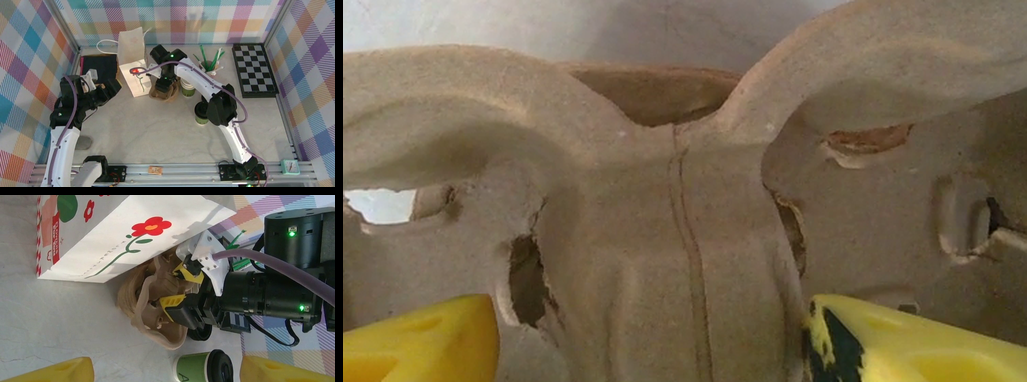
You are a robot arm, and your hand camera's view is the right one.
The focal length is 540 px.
Q: Determine, in the wrist camera frame, whether the TCP must shift up or down to point straight at the pulp carrier @ column 664, row 242.
[1] down [2] up
A: [2]
